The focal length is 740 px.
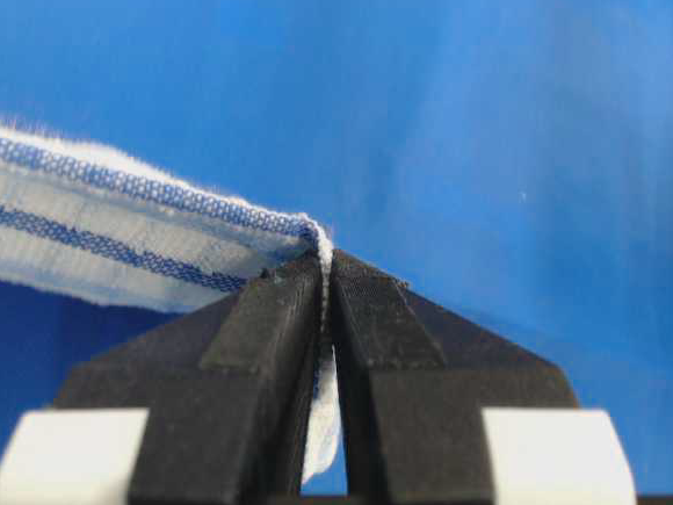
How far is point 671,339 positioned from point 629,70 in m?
0.152

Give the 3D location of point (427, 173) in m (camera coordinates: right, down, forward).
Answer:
(0.041, -0.035, 0.331)

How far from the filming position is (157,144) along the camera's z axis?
269 millimetres

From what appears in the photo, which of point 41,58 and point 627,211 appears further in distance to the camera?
point 627,211

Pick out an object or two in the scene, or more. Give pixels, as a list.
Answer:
- cloth (111, 232)

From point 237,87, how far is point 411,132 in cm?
8.4

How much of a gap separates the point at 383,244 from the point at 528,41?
155 mm

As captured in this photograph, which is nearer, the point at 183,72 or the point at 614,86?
the point at 183,72

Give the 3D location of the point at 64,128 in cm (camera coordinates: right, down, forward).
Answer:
(-9.4, -4.3, 25.3)

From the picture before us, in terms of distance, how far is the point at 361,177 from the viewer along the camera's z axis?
0.311 metres

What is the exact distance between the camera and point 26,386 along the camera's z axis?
0.704 ft

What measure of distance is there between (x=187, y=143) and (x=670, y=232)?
26.5 cm

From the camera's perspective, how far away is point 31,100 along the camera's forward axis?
25.0cm

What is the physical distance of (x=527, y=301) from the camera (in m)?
0.335

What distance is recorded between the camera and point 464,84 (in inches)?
14.05

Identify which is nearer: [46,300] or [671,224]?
[46,300]

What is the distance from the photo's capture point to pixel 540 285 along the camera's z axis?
0.342 m

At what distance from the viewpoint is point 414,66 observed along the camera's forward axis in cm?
34.3
